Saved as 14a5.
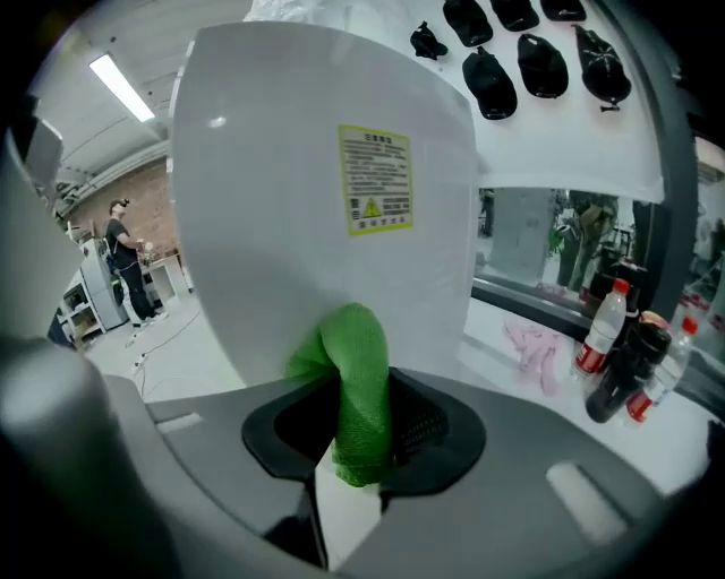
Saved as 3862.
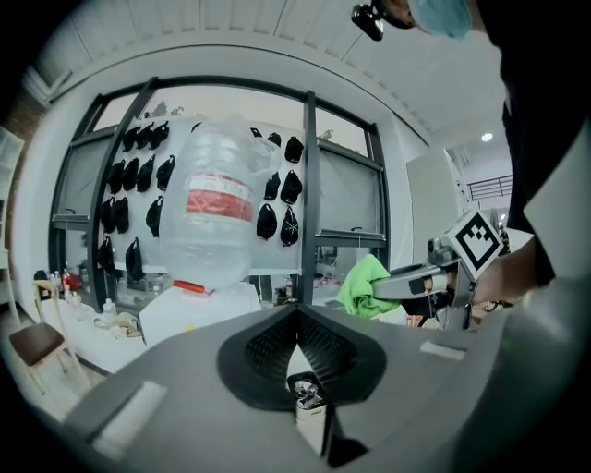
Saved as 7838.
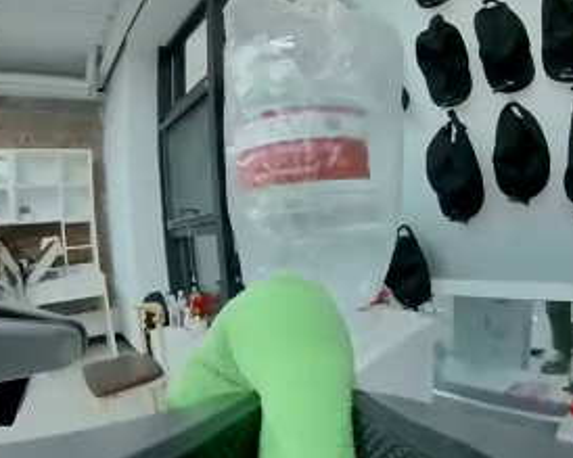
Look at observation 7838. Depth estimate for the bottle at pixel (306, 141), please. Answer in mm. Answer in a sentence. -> It's about 389 mm away.
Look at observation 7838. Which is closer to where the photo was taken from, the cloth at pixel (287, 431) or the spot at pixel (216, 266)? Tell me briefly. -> The cloth at pixel (287, 431), I think.
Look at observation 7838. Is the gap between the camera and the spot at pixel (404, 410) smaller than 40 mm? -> nope
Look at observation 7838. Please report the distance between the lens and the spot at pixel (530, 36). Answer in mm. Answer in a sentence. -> It's roughly 603 mm from the lens.
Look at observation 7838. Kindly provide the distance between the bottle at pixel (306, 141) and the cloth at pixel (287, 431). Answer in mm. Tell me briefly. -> ~350 mm
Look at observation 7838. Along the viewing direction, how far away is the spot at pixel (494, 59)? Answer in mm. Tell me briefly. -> Depth: 638 mm.
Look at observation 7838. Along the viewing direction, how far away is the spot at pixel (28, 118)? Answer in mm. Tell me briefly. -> Somewhere near 2614 mm.
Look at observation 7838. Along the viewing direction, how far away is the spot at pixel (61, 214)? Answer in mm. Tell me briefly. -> Estimated at 2651 mm.
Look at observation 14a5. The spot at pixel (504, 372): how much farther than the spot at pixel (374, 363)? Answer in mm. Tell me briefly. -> Something like 186 mm.
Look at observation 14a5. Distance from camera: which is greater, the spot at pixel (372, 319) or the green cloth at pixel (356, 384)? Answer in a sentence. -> It's the spot at pixel (372, 319).
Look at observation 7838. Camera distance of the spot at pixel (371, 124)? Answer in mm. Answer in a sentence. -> It's about 407 mm away.
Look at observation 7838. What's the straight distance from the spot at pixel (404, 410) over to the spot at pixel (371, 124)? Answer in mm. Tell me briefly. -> ~388 mm
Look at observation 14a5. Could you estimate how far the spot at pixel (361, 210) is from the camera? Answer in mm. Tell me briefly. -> 100 mm or so.
